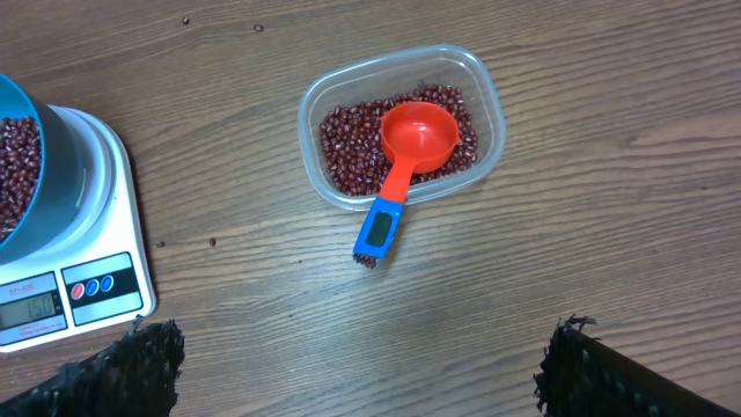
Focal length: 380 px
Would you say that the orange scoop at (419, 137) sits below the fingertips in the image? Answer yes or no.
No
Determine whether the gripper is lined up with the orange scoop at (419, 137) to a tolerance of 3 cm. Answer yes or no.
No
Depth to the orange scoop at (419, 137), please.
33 cm
